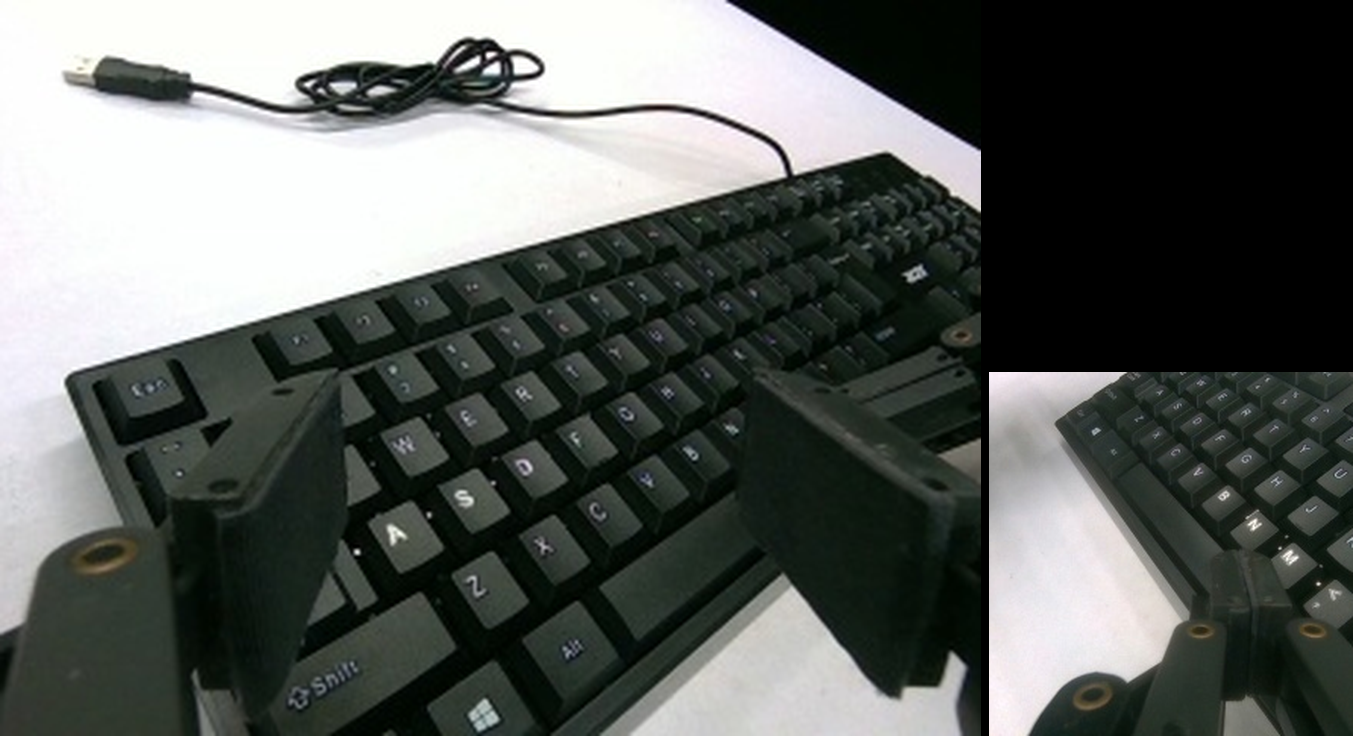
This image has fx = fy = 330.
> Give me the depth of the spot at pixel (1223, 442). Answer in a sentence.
Looking through the camera, the spot at pixel (1223, 442) is about 0.145 meters away.
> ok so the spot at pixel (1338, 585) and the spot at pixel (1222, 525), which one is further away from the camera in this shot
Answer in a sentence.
Between the spot at pixel (1338, 585) and the spot at pixel (1222, 525), the greater distance from the camera belongs to the spot at pixel (1222, 525).
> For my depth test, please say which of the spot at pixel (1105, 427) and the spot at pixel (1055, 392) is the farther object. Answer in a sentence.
Out of the spot at pixel (1105, 427) and the spot at pixel (1055, 392), the one further from the camera is the spot at pixel (1055, 392).
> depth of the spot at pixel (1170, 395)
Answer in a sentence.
The distance from the camera to the spot at pixel (1170, 395) comes out to 0.176 meters.
